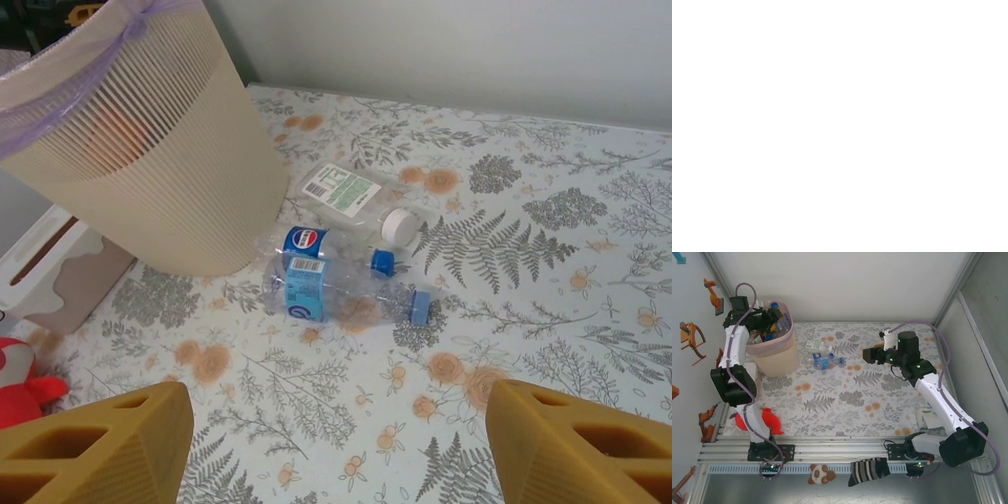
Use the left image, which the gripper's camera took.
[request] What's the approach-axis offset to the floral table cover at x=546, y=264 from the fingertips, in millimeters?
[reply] 279 mm.
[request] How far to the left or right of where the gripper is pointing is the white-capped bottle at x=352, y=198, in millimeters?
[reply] Right 17 mm.
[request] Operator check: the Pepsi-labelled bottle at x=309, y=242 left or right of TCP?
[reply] Left.
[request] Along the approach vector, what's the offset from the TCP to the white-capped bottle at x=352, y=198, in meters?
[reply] 0.382 m.
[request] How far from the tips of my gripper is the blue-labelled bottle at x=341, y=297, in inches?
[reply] 12.1 in.
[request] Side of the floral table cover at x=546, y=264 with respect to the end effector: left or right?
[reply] Right.
